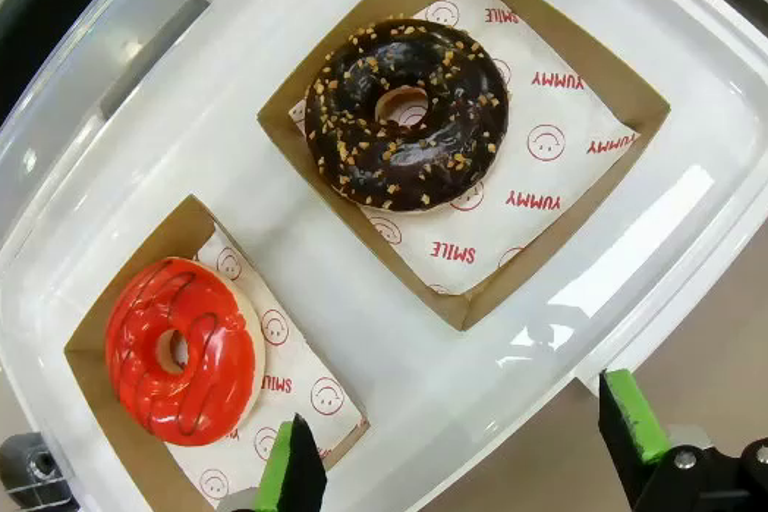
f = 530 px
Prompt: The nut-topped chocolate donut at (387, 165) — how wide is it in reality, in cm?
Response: The real-world width of the nut-topped chocolate donut at (387, 165) is close to 9 cm.

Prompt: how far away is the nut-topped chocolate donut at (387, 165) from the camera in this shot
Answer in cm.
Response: From the viewpoint of this photo, the nut-topped chocolate donut at (387, 165) is 22 cm away.

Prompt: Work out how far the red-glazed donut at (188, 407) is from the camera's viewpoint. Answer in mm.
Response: From where the picture was taken, the red-glazed donut at (188, 407) is about 227 mm away.

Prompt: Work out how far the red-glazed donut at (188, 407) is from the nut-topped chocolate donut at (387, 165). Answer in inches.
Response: Measured in 3D, the distance from the red-glazed donut at (188, 407) to the nut-topped chocolate donut at (387, 165) is 6 in.

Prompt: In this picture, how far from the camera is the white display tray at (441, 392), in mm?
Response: Relative to the camera, the white display tray at (441, 392) sits at a depth of 235 mm.

